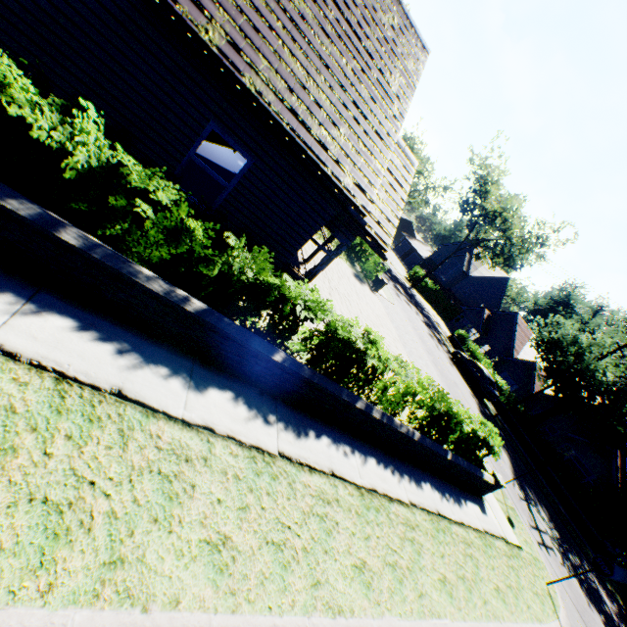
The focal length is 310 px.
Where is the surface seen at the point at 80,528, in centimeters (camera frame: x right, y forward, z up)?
(-213, 287, -197)

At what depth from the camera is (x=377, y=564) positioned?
527cm

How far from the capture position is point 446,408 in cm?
855

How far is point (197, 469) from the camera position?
4.03 m

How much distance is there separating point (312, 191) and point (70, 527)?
660cm

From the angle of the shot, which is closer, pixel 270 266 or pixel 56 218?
pixel 56 218

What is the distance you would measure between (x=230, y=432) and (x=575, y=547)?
22.1 m

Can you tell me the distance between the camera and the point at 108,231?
452 cm

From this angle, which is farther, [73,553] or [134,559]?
[134,559]

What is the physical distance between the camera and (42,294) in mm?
4016

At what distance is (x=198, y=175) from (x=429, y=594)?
41.9ft

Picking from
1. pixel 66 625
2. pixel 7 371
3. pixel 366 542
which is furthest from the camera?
pixel 366 542

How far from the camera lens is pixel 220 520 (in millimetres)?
3836

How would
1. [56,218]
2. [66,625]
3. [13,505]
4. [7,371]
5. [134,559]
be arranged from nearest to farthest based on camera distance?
[66,625] → [13,505] → [134,559] → [7,371] → [56,218]

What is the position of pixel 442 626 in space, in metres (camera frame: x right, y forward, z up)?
(2.25, 5.46, -5.46)

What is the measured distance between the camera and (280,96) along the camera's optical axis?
5949 mm

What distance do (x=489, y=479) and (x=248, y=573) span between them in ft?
32.1

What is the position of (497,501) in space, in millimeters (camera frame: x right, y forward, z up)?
(6935, 11836, -7083)

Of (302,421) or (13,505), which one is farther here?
(302,421)

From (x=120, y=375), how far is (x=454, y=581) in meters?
7.67

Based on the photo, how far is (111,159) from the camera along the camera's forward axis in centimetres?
420

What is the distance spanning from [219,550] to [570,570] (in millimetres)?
17515

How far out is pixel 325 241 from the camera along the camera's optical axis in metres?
9.45
